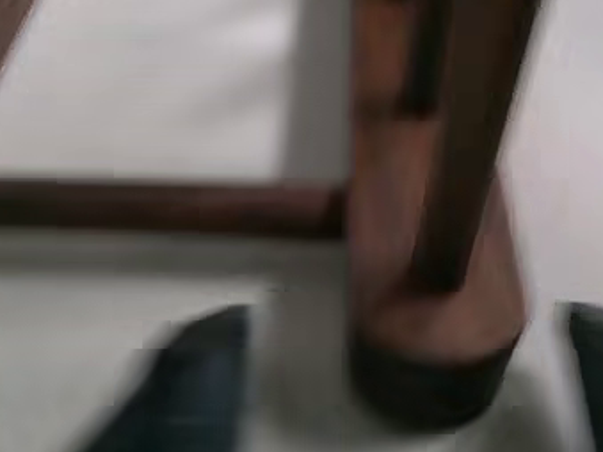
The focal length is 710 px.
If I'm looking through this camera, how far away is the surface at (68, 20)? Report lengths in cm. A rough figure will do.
17

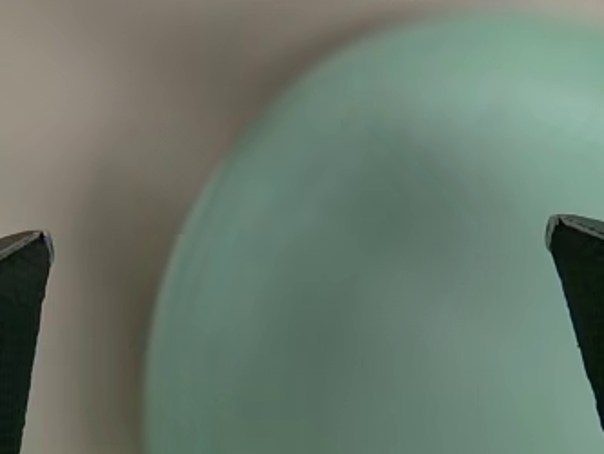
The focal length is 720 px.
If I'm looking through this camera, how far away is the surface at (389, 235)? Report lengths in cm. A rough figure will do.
18

